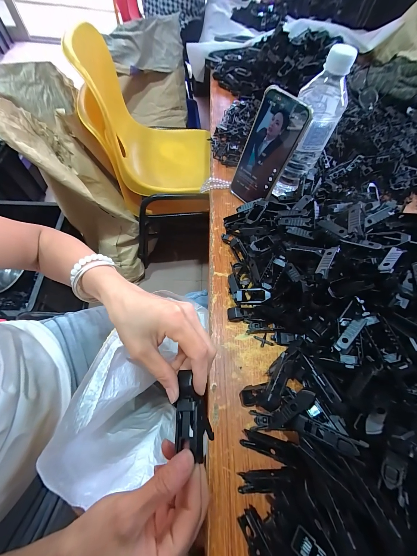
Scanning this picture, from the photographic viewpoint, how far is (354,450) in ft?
0.659

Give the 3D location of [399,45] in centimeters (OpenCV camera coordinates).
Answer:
(58.6, -71.3, 66.8)

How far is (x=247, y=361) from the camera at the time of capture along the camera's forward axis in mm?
298

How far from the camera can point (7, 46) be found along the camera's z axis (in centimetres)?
160.9

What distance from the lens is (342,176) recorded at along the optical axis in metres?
0.441

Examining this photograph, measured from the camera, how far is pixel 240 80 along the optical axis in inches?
23.34

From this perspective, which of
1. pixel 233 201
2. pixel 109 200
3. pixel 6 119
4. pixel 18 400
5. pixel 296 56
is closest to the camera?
pixel 18 400

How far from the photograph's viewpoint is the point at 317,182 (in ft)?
1.255

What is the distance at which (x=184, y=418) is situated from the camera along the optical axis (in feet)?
0.634

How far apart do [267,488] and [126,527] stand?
0.154m

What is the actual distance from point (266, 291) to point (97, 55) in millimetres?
769

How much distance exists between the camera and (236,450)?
0.252 m

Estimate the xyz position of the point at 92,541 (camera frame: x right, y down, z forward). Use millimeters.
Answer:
(-77, 175, 145)

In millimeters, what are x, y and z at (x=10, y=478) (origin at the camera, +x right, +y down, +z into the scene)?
(-210, 214, 232)

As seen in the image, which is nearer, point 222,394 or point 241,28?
point 222,394

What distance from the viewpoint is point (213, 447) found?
0.252 meters

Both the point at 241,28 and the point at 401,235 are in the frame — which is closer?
the point at 401,235

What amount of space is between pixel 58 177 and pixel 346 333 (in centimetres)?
71.3

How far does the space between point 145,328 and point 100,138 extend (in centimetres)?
56.9

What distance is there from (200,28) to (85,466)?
1.539m

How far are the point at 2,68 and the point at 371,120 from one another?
86.6 centimetres

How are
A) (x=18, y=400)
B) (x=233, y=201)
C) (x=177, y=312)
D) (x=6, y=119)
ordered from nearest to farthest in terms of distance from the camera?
(x=177, y=312)
(x=18, y=400)
(x=233, y=201)
(x=6, y=119)
